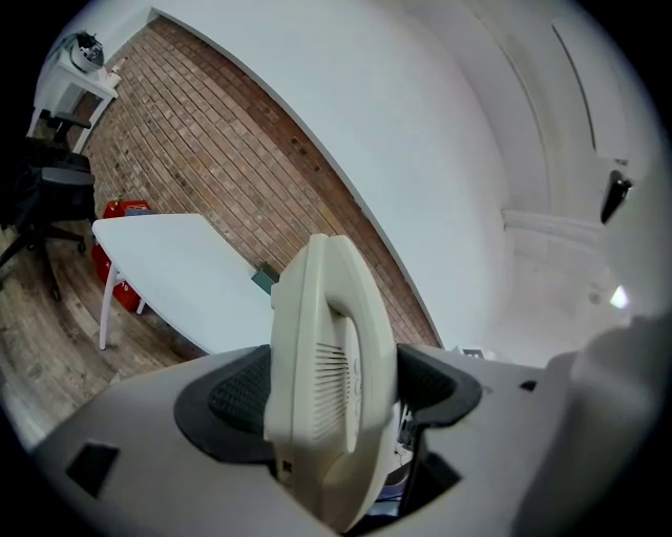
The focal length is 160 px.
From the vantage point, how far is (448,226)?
3.149 feet

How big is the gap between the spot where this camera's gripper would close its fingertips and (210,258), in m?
0.698

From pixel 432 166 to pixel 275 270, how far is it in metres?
1.152

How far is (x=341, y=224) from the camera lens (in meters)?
0.921

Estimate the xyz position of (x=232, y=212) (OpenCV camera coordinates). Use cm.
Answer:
(-55.0, -30.2, 72.9)

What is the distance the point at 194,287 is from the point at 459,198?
1537mm

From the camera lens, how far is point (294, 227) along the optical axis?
85.1 cm

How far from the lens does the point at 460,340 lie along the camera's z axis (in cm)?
156.6

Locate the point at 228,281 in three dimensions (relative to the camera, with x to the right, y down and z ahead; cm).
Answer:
(-43.6, 5.1, 56.9)

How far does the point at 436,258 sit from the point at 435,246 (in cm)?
9.0

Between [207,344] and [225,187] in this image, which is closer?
[207,344]

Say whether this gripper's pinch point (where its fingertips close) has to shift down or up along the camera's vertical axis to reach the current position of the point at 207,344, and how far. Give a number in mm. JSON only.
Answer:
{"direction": "down", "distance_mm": 143}

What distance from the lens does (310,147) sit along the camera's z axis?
736 millimetres

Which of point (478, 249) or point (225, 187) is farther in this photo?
point (478, 249)

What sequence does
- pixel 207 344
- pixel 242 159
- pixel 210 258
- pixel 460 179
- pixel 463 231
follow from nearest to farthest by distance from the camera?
pixel 207 344 < pixel 210 258 < pixel 242 159 < pixel 460 179 < pixel 463 231

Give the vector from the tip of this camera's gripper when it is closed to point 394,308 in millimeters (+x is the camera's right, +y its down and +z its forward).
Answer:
(475, 279, 1145)

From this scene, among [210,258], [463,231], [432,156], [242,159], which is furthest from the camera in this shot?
[463,231]

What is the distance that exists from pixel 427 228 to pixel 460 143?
743 millimetres

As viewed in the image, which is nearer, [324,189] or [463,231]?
[324,189]

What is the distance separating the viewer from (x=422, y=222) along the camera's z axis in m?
0.898

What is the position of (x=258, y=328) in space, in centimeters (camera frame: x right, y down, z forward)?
(-28.9, 22.5, 53.9)

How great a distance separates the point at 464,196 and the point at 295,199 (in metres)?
1.191

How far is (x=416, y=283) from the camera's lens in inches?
40.95

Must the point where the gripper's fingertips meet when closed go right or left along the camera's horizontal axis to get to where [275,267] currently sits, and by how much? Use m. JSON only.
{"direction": "left", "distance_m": 0.359}

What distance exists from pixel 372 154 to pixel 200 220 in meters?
0.941

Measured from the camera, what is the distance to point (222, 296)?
486mm

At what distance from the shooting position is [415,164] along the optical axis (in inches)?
30.25
